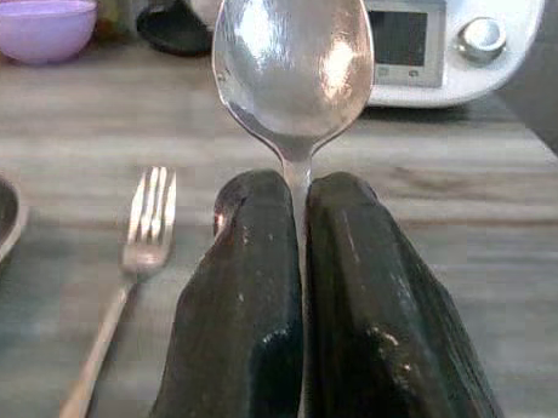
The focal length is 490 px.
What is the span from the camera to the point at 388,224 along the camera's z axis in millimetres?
78

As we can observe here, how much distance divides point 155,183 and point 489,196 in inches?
8.42

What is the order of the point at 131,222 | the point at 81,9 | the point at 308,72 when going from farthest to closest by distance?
the point at 81,9 → the point at 131,222 → the point at 308,72

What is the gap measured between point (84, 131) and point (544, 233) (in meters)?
0.336

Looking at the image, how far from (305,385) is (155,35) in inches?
24.13

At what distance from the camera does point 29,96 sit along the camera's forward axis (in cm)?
46.8

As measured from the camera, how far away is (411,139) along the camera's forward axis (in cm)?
39.8

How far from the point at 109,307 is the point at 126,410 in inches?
2.16

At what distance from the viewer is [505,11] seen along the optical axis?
0.416 metres

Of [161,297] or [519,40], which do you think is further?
[519,40]

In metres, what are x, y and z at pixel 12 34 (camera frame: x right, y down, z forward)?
(-0.299, -0.196, 0.526)

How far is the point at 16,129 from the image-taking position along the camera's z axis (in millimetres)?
396

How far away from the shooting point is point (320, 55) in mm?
119

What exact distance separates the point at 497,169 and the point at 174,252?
239 millimetres

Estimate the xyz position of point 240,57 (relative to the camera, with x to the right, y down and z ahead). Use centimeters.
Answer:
(-1.0, -3.8, 11.9)

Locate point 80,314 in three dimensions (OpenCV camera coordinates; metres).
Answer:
(-0.087, 0.046, 0.213)

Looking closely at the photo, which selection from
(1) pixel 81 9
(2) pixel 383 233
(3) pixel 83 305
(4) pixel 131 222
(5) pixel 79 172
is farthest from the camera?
(1) pixel 81 9

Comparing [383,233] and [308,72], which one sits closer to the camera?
[383,233]

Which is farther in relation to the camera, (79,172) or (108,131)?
(108,131)

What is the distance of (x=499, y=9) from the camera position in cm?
41.6

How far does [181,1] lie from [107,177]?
0.378 m

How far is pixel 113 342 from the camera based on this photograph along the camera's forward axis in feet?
0.658

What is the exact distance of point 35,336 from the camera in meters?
0.202
